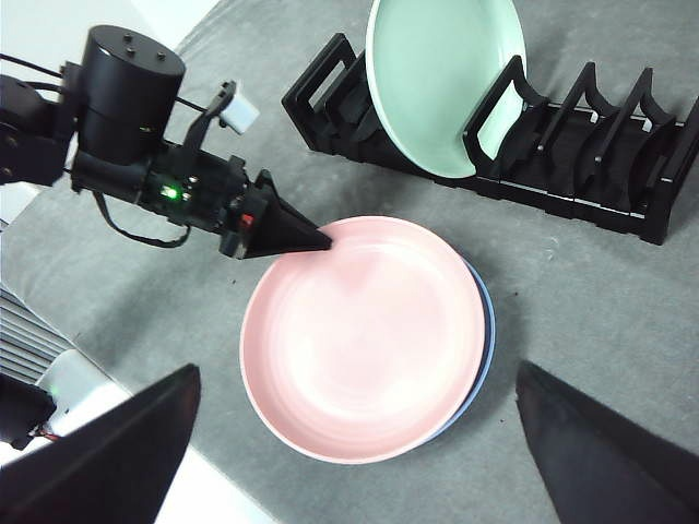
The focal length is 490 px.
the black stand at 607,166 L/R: right
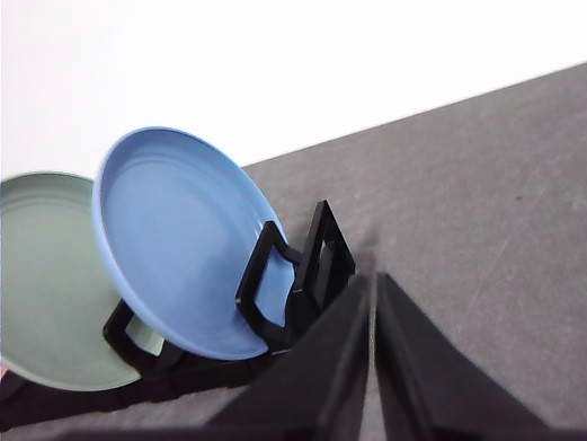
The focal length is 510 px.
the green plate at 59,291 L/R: left
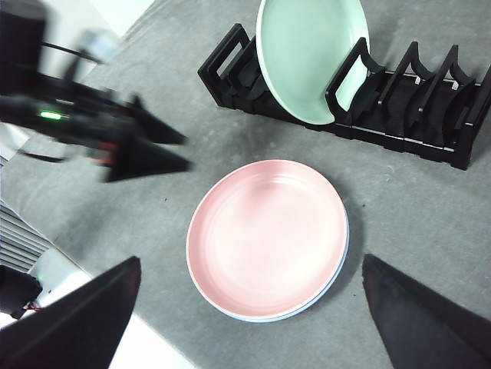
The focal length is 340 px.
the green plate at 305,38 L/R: right
